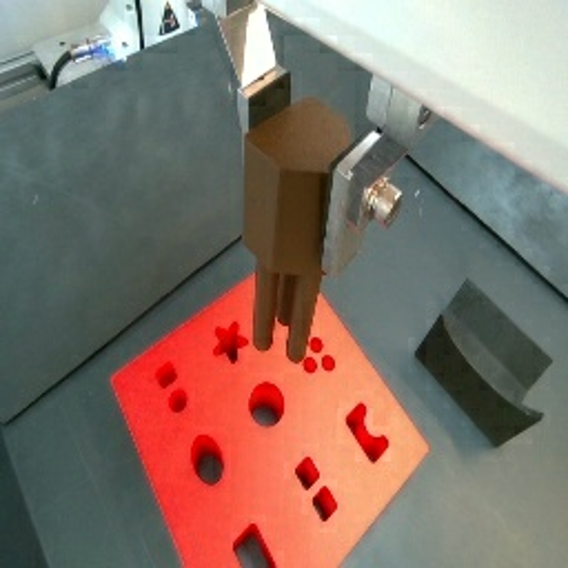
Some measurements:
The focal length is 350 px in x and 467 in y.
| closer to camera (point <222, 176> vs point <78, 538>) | point <78, 538> |
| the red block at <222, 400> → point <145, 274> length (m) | 0.166 |
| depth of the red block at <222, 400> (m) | 0.344 |
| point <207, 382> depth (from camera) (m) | 0.350 |
